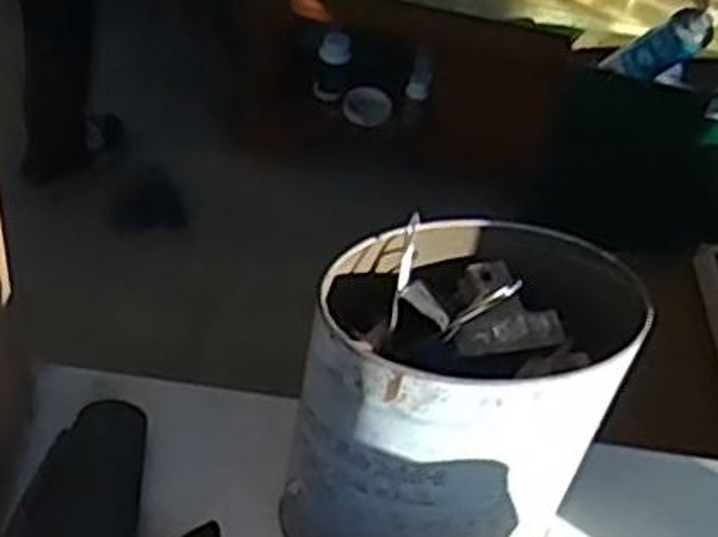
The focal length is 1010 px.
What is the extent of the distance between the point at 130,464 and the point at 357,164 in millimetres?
1559

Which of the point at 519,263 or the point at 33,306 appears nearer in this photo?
the point at 519,263

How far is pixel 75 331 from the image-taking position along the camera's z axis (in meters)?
1.728

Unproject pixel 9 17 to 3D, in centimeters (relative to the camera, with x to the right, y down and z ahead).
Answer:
(-58.8, -42.3, 162.3)

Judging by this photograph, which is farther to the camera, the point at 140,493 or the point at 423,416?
the point at 140,493

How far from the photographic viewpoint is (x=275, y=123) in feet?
6.355

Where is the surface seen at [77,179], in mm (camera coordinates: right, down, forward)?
(-490, -154, 1708)

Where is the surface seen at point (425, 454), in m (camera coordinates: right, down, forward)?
(0.022, 0.065, 0.361)

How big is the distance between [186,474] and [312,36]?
1472 mm

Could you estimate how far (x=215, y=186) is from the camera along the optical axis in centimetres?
202.2

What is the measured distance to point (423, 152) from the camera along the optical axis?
1.899 m

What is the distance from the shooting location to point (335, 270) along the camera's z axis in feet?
1.246

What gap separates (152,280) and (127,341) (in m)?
0.119

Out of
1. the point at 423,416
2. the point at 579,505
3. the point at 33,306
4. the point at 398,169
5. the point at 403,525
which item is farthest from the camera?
the point at 398,169

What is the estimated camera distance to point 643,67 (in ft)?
4.892

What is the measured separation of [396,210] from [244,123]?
339mm

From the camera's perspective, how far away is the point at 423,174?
1.920m

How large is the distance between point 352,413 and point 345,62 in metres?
1.547

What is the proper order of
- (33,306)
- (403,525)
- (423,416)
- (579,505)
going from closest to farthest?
(423,416), (403,525), (579,505), (33,306)

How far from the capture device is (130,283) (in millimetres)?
1773

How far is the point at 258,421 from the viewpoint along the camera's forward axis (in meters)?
0.495

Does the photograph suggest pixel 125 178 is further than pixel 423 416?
Yes

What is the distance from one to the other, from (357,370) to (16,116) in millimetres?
1555
